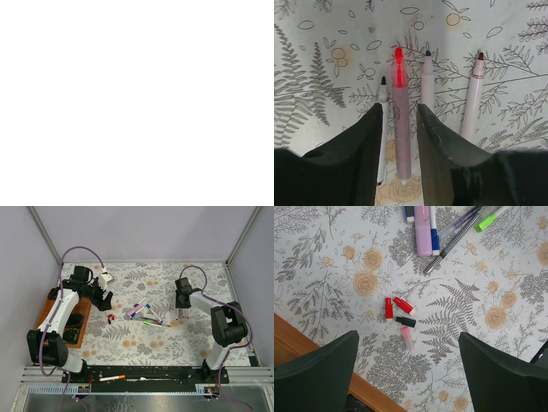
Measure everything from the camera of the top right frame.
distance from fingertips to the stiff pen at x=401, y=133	35 mm
